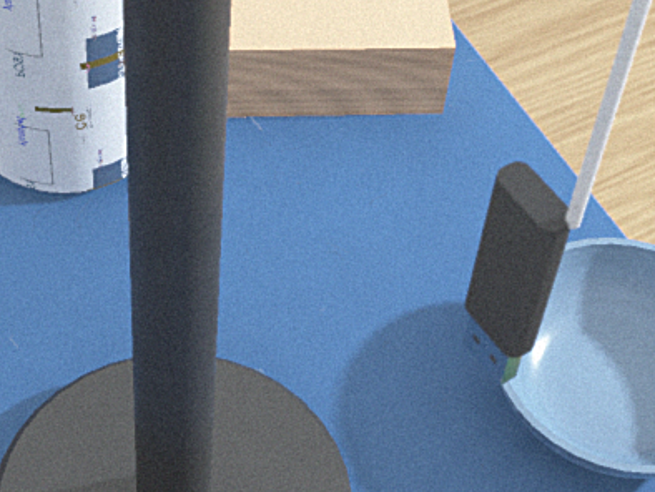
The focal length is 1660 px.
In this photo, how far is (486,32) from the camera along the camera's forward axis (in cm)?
178.4

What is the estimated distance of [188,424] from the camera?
0.52m

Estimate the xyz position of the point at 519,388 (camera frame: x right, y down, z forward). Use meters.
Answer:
(0.072, 0.053, 0.620)

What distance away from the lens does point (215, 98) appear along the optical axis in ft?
1.32

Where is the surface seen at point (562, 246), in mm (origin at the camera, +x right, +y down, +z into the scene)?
(41, 0, 287)

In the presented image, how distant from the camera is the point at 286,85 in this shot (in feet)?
2.27

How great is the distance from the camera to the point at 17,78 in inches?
24.26

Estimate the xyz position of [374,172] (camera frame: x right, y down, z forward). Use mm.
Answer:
(20, -31, 694)

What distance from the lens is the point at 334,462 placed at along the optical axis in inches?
23.37

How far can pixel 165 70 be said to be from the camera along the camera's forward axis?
0.39 m

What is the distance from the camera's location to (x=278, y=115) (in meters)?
0.71

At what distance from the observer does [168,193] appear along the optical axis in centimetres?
42.3
